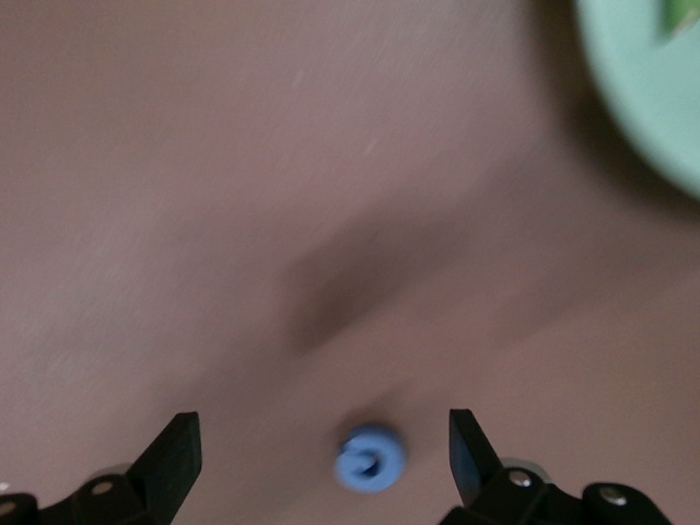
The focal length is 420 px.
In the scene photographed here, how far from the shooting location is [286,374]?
200mm

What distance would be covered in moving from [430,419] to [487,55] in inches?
6.50

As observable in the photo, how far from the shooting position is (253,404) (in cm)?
20.4

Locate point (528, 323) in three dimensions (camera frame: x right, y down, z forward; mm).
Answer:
(82, 27, 196)

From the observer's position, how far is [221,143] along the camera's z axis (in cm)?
17.5

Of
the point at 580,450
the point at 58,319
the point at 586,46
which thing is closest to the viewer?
the point at 586,46

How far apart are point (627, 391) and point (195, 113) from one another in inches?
9.30

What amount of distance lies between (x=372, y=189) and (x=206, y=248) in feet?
0.252

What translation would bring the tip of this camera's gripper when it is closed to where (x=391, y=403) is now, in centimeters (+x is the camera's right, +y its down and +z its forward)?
(3.0, 0.8, 4.1)

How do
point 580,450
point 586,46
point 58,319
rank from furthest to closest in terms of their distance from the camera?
point 580,450 → point 58,319 → point 586,46

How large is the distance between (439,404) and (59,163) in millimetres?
201

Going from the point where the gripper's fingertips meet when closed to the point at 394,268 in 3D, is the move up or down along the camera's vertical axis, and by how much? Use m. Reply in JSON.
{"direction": "up", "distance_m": 0.058}

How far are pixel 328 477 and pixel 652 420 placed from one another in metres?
0.165

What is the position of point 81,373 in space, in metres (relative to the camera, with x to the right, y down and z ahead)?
(-0.129, 0.052, 0.199)

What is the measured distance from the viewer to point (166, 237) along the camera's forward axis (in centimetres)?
18.4

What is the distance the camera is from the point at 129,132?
0.568 feet

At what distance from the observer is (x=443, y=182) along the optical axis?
0.179 metres

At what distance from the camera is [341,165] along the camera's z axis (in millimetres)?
177

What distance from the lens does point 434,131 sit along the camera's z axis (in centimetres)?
17.4

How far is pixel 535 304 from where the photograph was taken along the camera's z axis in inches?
7.61

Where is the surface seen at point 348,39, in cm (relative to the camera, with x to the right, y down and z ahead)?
(-0.2, -8.8, 16.6)

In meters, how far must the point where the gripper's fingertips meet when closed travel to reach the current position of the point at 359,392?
0.042

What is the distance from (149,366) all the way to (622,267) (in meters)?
0.223

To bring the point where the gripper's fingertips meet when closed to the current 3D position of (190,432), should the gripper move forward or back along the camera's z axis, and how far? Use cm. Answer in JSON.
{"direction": "back", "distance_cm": 2.3}

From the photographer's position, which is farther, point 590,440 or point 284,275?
point 590,440

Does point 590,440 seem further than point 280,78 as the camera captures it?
Yes
